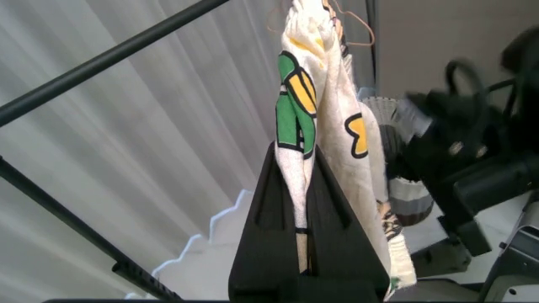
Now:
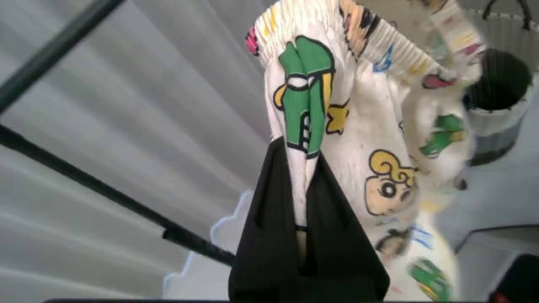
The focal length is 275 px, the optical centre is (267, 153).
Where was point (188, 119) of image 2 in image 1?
[149, 157]
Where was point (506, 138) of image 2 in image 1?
[424, 205]
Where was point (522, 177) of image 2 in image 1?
[437, 238]
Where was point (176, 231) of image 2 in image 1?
[128, 265]
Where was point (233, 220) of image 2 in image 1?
[178, 263]
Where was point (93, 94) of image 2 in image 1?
[57, 121]
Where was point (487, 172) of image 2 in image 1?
[411, 233]
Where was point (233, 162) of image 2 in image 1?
[187, 203]
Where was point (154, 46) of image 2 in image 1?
[130, 86]
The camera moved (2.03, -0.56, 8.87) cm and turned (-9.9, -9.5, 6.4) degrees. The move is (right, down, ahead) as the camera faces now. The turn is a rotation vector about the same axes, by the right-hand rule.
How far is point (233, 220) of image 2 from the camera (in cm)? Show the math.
Same point in image 1: (178, 263)
Lens distortion: small
Without the rotation = (178, 263) rotated by (9.9, 9.5, -6.4) degrees = (239, 214)
Shift in x = 239 - 233 = 6 px, too small to triangulate
Depth ≈ 152.2 cm
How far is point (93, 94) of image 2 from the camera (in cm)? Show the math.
Same point in image 1: (57, 121)
Lens distortion: small
Without the rotation = (57, 121) rotated by (9.9, 9.5, -6.4) degrees = (113, 97)
Shift in x = 113 - 93 = 20 px
Pixels from centre = 113 - 267 = -154 px
Depth = (focal length × move right - pixels from centre × move ahead) / shift = (275 × 2.03 - (-154) × 8.87) / 20 = (558.25 - (-1365.98)) / 20 = 1924.23 / 20 = 96.2 cm
